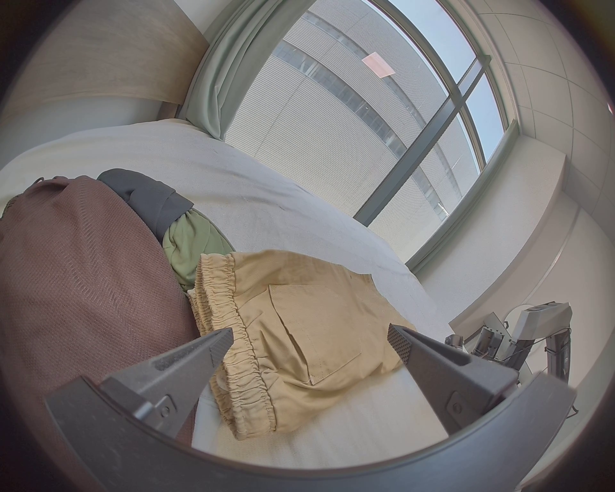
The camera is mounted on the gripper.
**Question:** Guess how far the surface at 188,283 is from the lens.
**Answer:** 15.7cm

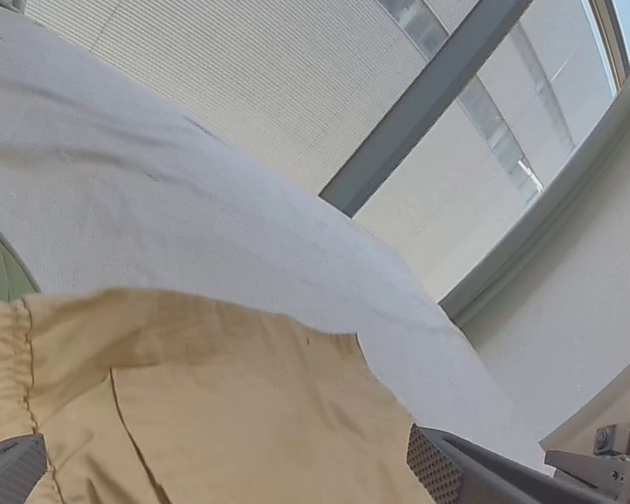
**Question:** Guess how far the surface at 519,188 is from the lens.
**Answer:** 189.7cm

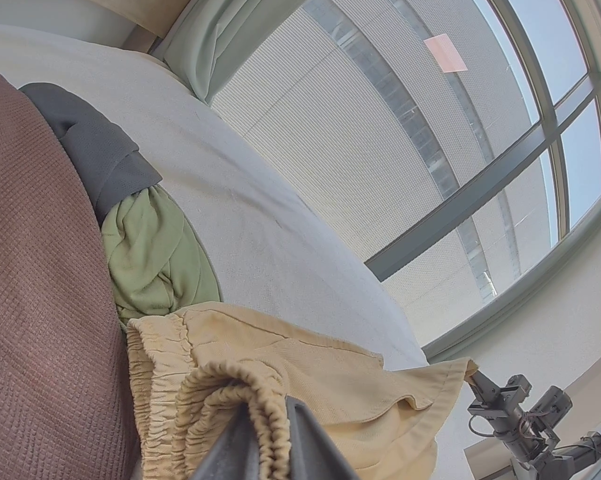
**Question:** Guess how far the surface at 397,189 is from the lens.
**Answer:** 130.7cm

